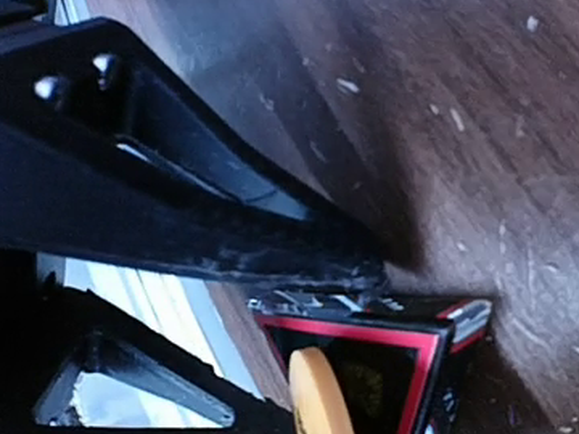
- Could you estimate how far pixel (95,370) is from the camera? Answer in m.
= 0.14
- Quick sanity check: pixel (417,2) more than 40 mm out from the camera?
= yes
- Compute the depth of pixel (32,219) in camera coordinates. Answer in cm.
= 7
